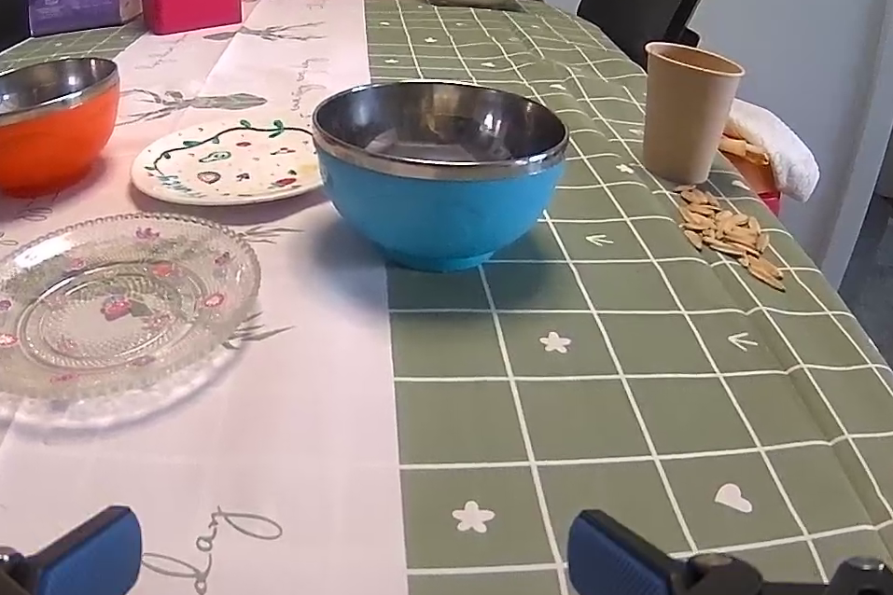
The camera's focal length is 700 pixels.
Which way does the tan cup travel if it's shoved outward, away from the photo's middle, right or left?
right
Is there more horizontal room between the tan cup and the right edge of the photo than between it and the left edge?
no
